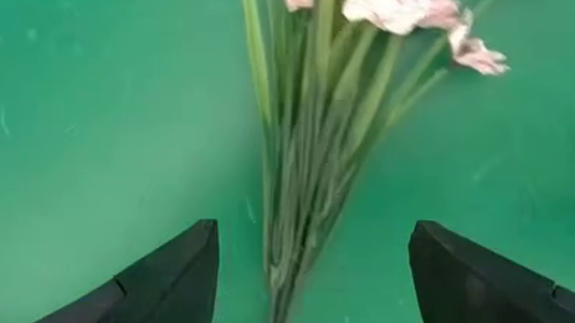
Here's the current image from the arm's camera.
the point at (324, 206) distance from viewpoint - 20.4 centimeters
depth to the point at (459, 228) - 21.4 centimeters
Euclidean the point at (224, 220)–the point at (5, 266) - 10.7 centimeters
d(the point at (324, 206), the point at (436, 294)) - 11.3 centimeters
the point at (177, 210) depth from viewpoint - 21.4 centimeters
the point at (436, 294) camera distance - 9.2 centimeters
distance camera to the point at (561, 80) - 21.0 centimeters
